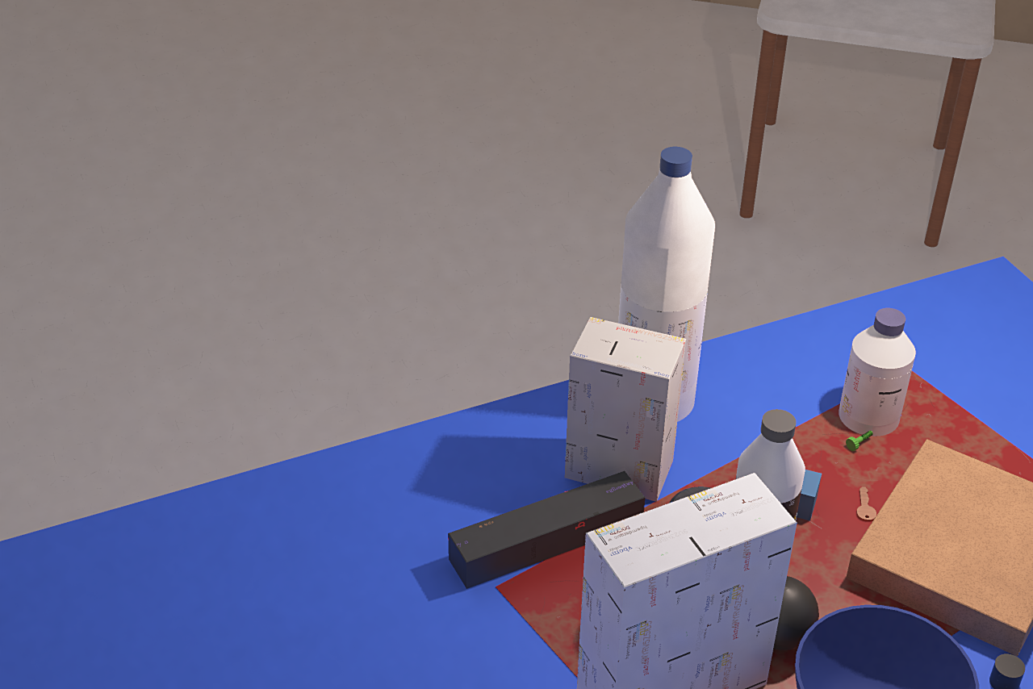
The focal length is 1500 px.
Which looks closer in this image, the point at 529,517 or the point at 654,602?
the point at 654,602

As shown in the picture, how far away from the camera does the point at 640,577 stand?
1153 mm

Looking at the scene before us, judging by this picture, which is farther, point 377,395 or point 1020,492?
point 377,395

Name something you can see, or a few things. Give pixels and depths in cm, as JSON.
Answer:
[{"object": "key", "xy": [865, 507], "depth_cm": 149.8}]

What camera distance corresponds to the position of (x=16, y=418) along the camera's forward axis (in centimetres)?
264.3

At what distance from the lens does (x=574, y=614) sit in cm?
139.4

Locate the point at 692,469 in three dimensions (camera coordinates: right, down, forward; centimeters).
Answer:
(18.1, 12.8, 154.4)

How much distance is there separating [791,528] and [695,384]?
40.4 cm

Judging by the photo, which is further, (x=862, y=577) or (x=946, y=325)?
(x=946, y=325)

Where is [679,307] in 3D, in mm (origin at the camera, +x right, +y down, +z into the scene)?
(162, -37, 1492)

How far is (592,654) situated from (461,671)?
149mm

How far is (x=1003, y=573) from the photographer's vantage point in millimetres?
1392

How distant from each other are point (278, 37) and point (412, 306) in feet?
3.710

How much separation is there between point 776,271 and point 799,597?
1726mm

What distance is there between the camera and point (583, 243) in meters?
3.060

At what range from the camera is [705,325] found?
9.385 feet

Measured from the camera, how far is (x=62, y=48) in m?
3.652

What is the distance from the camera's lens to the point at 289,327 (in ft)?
9.325
